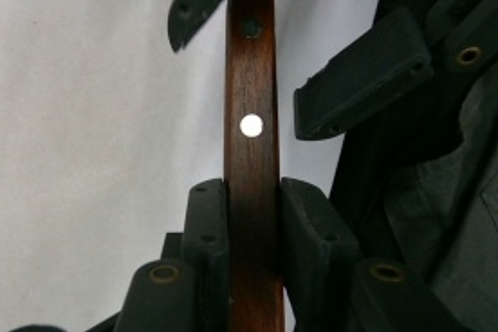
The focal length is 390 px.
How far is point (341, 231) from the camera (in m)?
0.072
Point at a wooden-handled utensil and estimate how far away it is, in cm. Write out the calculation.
Location: (253, 192)
Endpoints: (224, 167), (278, 166)
Size in pixels = √((278 − 224)² + (167 − 166)²) = 54 px
True size ≈ 1.2 cm
Distance from the camera = focal length × true size / size in pixels = 390 × 1.2 / 54 = 8.7 cm
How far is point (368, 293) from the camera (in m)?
0.061
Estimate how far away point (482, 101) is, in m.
0.238
